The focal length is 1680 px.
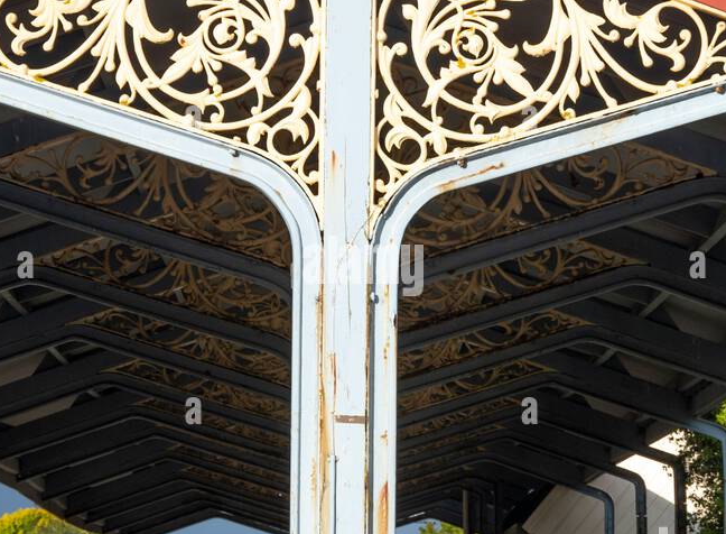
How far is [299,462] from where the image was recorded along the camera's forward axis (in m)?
5.88

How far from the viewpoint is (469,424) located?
15.6 meters

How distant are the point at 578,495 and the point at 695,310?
380 inches

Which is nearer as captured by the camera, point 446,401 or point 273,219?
point 273,219

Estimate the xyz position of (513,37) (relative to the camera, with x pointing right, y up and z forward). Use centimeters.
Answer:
(71, 107, 789)

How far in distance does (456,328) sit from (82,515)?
38.2 ft

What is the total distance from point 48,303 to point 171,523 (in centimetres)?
1305

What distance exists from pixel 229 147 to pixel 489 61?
3.23ft

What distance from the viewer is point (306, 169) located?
6029 millimetres

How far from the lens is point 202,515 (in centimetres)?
2440

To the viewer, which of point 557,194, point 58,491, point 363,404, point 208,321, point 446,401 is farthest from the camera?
point 58,491

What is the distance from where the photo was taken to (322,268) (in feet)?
19.5

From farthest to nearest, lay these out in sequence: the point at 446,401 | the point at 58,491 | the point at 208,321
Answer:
1. the point at 58,491
2. the point at 446,401
3. the point at 208,321

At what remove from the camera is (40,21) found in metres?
6.10

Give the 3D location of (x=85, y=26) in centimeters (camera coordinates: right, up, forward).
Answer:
(-102, 88, 618)

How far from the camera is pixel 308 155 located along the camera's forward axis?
602cm

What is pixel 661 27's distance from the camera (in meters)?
6.22

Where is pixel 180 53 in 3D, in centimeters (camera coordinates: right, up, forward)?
(-66, 77, 607)

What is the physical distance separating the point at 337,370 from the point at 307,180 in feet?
2.27

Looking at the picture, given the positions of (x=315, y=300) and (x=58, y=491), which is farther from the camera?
(x=58, y=491)

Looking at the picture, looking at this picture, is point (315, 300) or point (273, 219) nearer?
point (315, 300)

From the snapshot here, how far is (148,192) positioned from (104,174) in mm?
266

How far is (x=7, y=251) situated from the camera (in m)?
9.82
